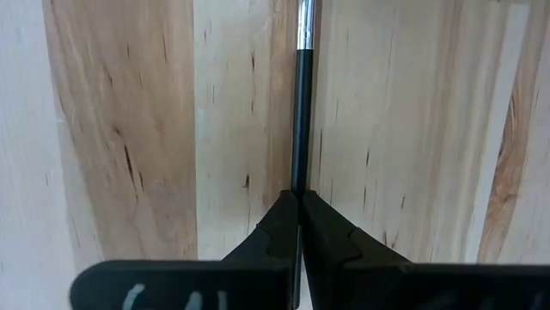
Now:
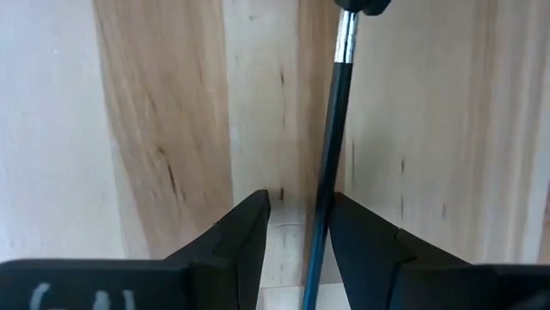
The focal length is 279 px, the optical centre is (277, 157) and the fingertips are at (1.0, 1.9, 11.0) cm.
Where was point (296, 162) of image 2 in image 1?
[265, 149]
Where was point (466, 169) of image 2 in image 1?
[426, 161]
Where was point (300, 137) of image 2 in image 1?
[269, 123]
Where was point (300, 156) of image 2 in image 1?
[268, 142]
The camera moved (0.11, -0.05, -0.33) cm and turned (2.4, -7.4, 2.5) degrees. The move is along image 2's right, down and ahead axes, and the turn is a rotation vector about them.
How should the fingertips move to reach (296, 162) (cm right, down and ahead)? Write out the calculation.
Same point in image 1: (265, 149)
Lens distortion: small
Without the rotation = (265, 149) rotated by (-2.4, 7.4, -2.5) degrees = (301, 160)
Parallax in x = 301 - 296 = 5 px, too small to triangulate
Estimated depth: about 10.6 cm
Right of the camera = (x - centre x) * depth / focal length = (296 - 277) * 10.6 / 279 = 0.7 cm
Down from the camera = (y - centre y) * depth / focal length = (162 - 157) * 10.6 / 279 = 0.2 cm
From the fingertips = (right, down, depth) - fingertips = (0.7, 0.2, 10.6) - (1.0, 1.9, 11.0) = (-0.3, -1.7, -0.4) cm
Is that point where the fingertips would close? maybe
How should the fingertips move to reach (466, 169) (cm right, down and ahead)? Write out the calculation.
Same point in image 1: (426, 161)
Lens distortion: small, but the point shifts too little to triangulate reliably
Estimated depth: about 11.0 cm
Right of the camera = (x - centre x) * depth / focal length = (466 - 277) * 11.0 / 279 = 7.5 cm
Down from the camera = (y - centre y) * depth / focal length = (169 - 157) * 11.0 / 279 = 0.5 cm
From the fingertips = (right, down, depth) - fingertips = (7.5, 0.5, 11.0) - (1.0, 1.9, 11.0) = (6.5, -1.4, 0.0) cm
Is that point where the fingertips would close? no
